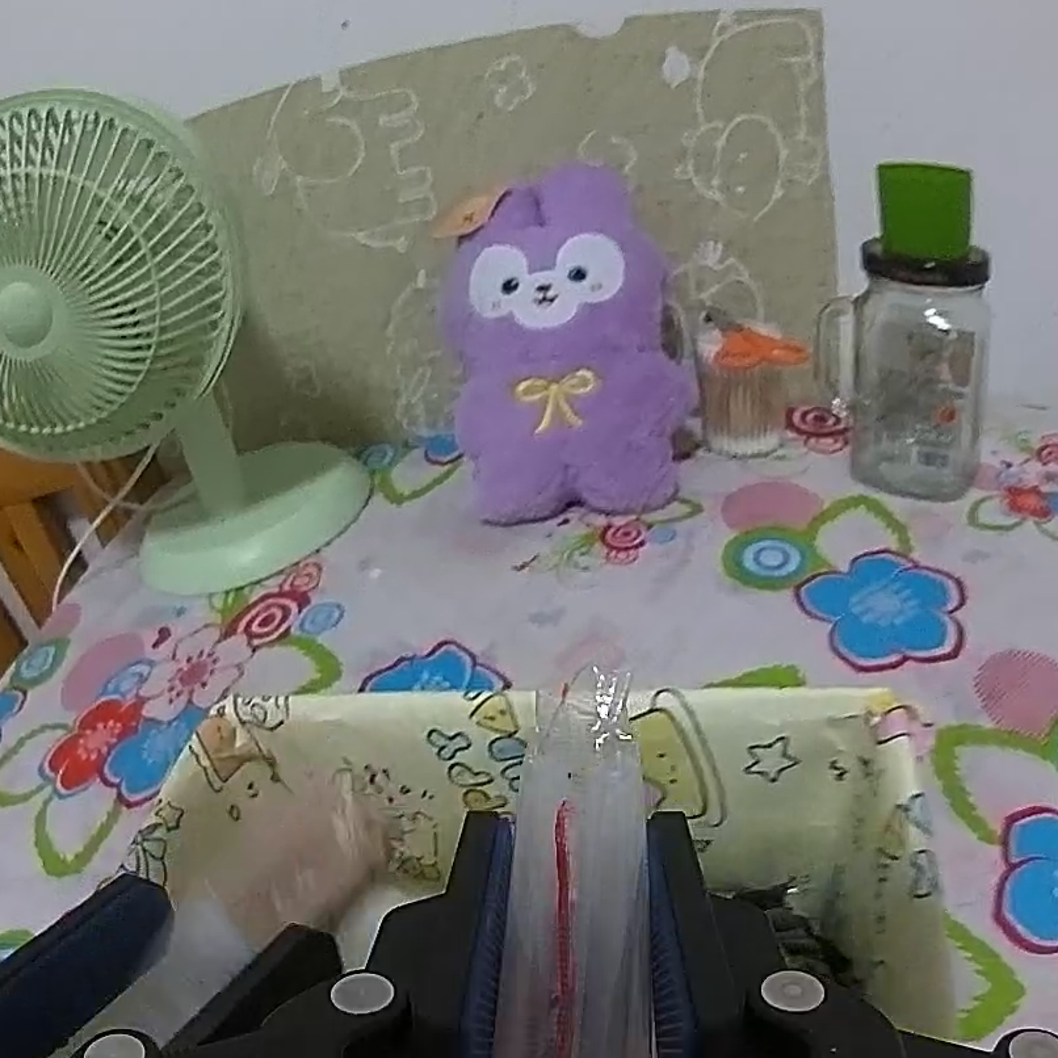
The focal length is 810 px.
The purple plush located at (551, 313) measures 119 mm across.
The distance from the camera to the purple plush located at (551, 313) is 424 mm.
